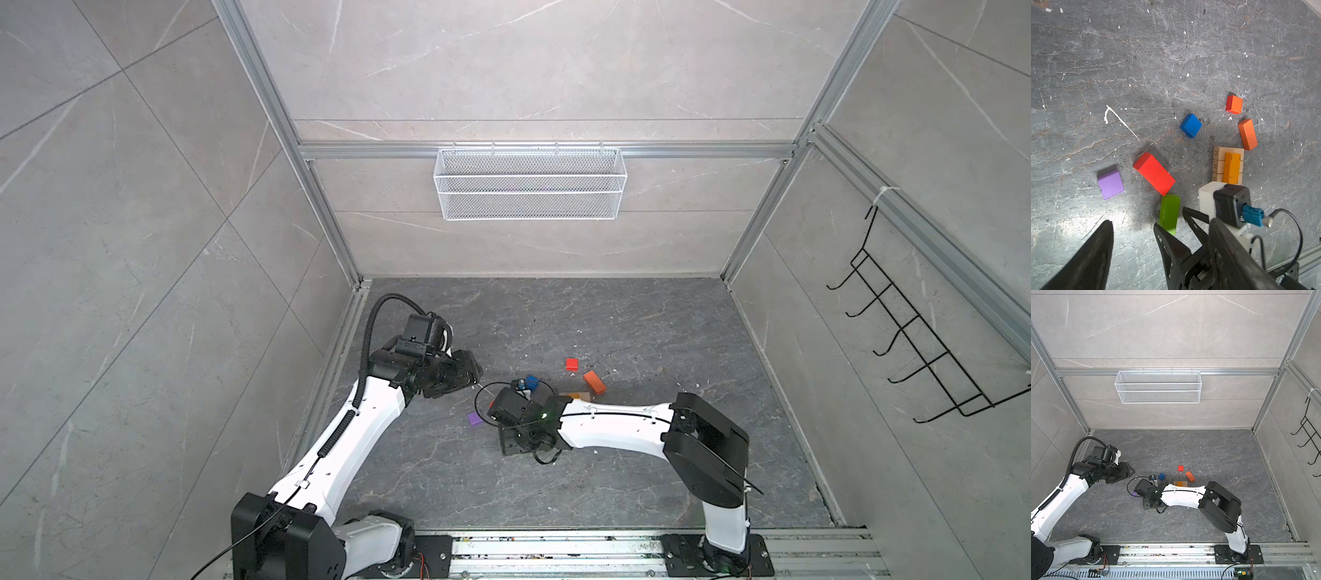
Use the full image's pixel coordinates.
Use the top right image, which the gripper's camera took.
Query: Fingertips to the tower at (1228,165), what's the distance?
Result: Around 260 mm.
